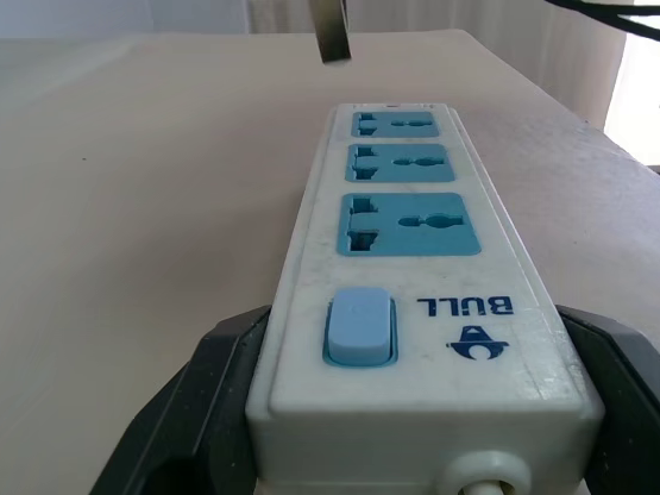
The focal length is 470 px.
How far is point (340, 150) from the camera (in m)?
0.162
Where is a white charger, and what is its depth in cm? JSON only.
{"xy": [422, 383], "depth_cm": 7.3}
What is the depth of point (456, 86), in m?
0.362
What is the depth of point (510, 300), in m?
0.090
